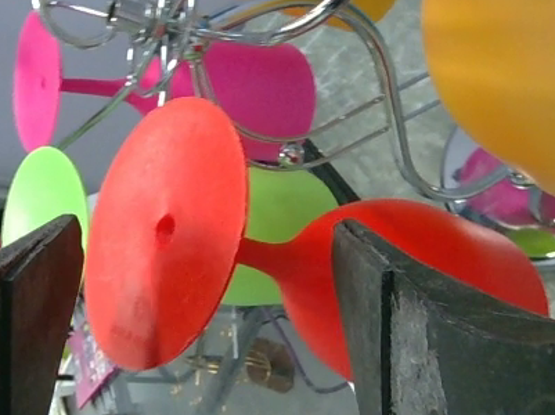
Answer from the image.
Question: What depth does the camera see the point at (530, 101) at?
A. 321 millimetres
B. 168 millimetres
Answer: B. 168 millimetres

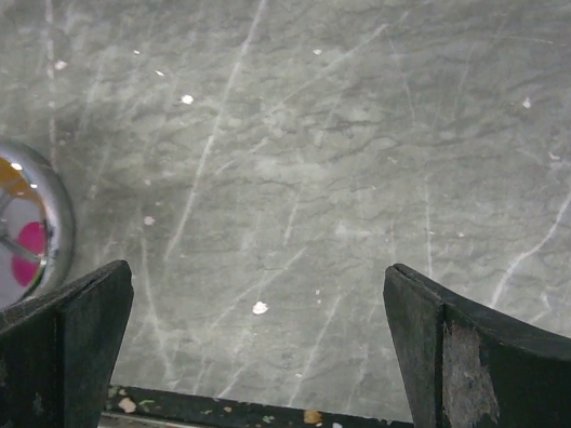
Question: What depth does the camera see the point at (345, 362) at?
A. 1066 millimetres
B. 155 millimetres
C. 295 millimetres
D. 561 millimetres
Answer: C. 295 millimetres

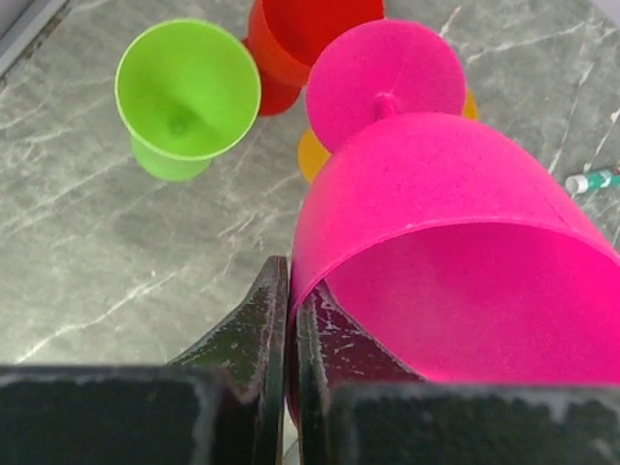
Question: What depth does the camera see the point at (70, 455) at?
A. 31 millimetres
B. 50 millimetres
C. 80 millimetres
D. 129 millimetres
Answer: A. 31 millimetres

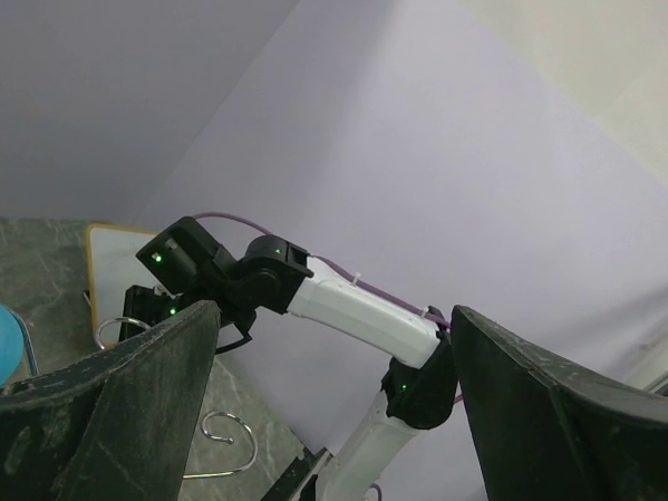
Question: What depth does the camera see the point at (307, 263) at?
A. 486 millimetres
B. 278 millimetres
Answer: A. 486 millimetres

